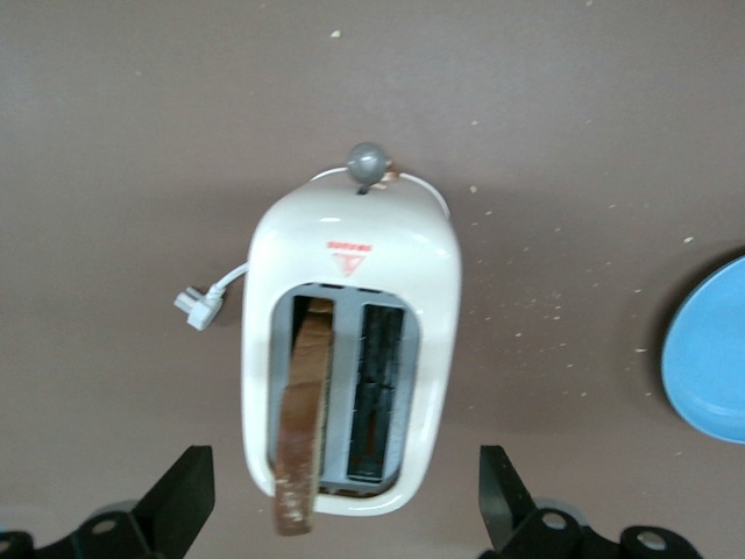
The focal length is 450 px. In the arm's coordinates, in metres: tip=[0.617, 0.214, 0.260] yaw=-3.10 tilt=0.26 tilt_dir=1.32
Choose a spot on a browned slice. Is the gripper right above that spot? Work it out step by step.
Browned slice: at (304, 398)
Going straight down, the gripper lands at: (373, 321)
Gap right in the picture ≈ -0.030 m
Gap up in the picture ≈ -0.014 m
Picture right, in the arm's axes = (cos(yaw), sin(yaw)) = (cos(-3.10), sin(-3.10)) = (-0.999, -0.042)
Picture up, in the arm's axes = (-sin(yaw), cos(yaw)) = (0.042, -0.999)
Move = gap right × picture right + gap up × picture up = -0.030 × (-0.999, -0.042) + (-0.014) × (0.042, -0.999) = (0.029, 0.015) m
Goal = tip + move = (0.617, 0.214) + (0.029, 0.015) = (0.646, 0.229) m
Length of the move = √(0.029² + 0.015²) = 0.033 m
Lined up (within 0.02 m)? 0.033 ≥ 0.02, so no
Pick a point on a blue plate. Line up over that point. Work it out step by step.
Blue plate: at (704, 344)
Going straight down, the gripper lands at: (373, 321)
Gap right in the picture ≈ 0.297 m
Gap up in the picture ≈ -0.083 m
Picture right, in the arm's axes = (cos(yaw), sin(yaw)) = (cos(-3.10), sin(-3.10)) = (-0.999, -0.042)
Picture up, in the arm's axes = (-sin(yaw), cos(yaw)) = (0.042, -0.999)
Move = gap right × picture right + gap up × picture up = 0.297 × (-0.999, -0.042) + (-0.083) × (0.042, -0.999) = (-0.300, 0.070) m
Goal = tip + move = (0.617, 0.214) + (-0.300, 0.070) = (0.317, 0.284) m
Length of the move = √((-0.300)² + 0.070²) = 0.308 m
Lined up already (within 0.02 m)? 0.308 ≥ 0.02, so no
